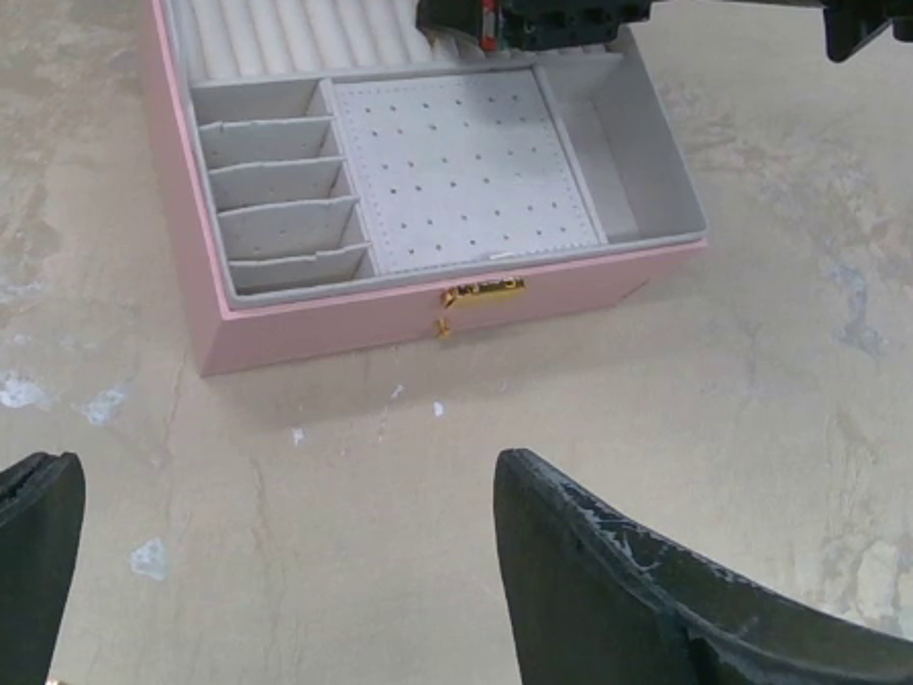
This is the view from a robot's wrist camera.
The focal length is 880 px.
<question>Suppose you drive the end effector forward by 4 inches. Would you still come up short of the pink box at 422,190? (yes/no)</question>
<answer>yes</answer>
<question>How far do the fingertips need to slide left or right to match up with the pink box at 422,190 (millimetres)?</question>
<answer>47 millimetres to the right</answer>
